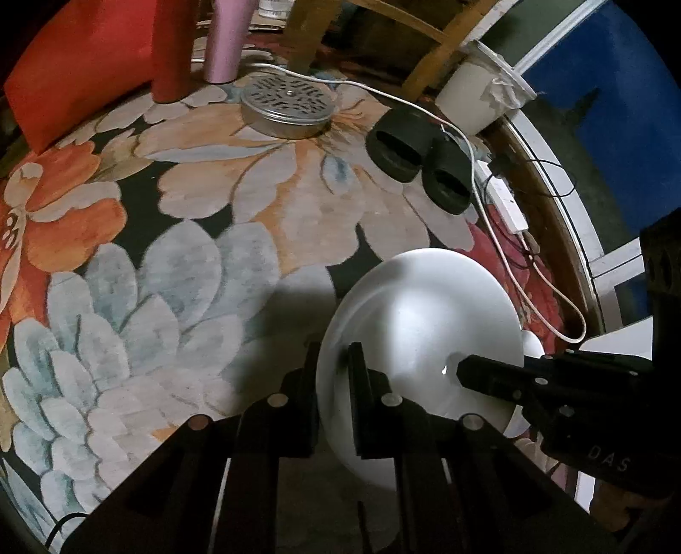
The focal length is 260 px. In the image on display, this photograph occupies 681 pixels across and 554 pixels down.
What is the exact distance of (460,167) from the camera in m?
0.380

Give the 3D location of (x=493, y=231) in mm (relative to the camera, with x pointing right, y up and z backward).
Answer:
(298, 102, -438)

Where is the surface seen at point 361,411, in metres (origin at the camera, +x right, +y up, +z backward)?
(0.007, -0.040, -0.076)

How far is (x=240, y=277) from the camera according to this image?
0.748ft

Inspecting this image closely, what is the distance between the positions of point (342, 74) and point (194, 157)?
418 millimetres

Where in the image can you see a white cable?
(499, 246)

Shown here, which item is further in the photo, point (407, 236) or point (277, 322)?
point (407, 236)

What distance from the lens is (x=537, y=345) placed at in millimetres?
214

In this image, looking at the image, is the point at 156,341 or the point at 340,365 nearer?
the point at 340,365

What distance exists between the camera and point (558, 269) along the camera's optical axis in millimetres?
504

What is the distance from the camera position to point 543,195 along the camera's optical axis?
51.6 centimetres

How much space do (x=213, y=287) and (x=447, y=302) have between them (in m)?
0.189

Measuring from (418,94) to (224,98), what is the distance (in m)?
0.436

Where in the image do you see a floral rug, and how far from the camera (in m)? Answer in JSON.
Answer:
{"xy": [192, 239], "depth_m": 0.220}

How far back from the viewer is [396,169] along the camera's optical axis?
34.6 cm

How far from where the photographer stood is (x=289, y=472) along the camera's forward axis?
182 mm

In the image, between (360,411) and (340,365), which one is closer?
(360,411)

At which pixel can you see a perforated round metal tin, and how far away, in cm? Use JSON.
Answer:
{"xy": [286, 107], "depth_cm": 28.2}

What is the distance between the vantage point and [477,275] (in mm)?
115

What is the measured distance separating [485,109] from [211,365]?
78.0cm
